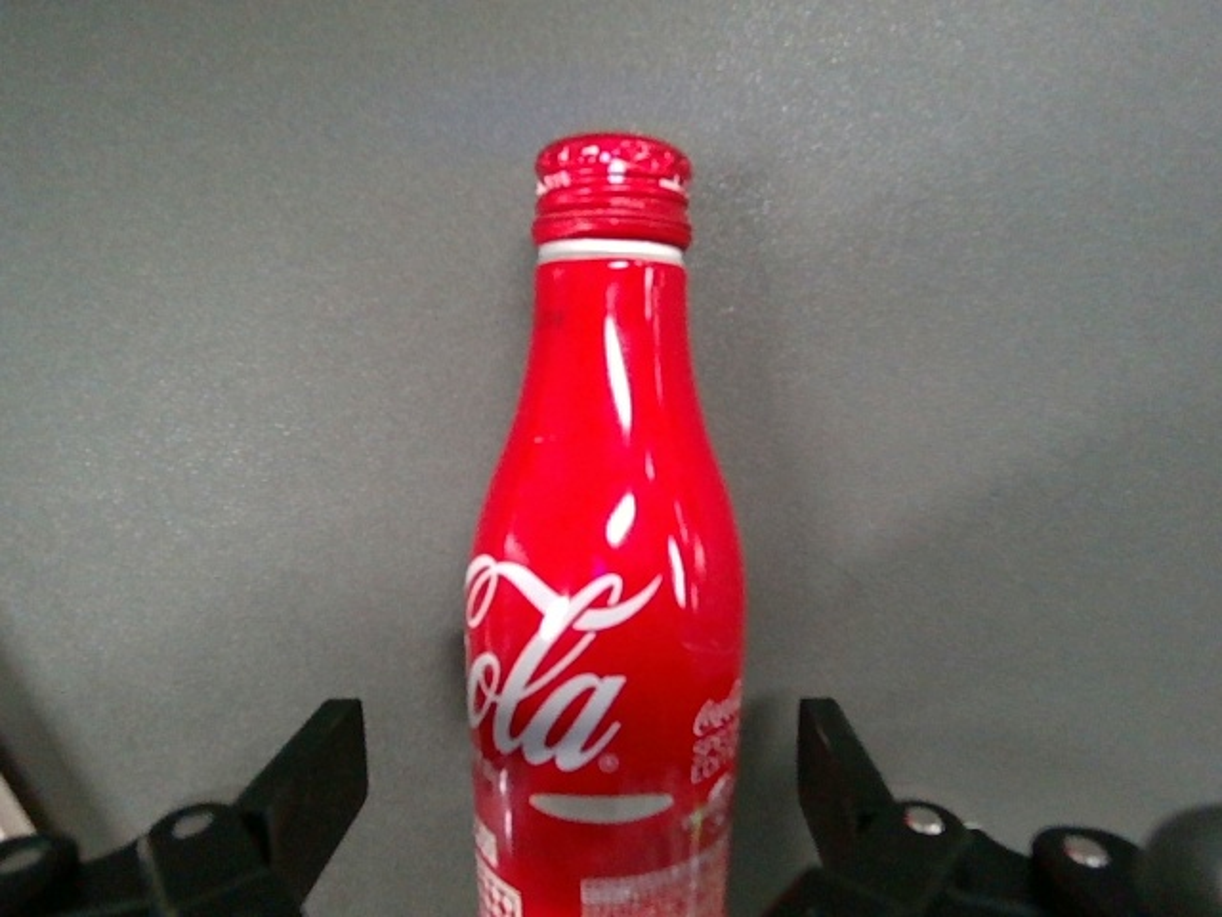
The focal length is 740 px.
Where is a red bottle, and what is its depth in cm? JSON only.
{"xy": [604, 574], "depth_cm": 11.2}
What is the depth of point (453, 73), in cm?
15.4
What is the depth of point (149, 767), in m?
0.169
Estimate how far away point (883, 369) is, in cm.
15.8
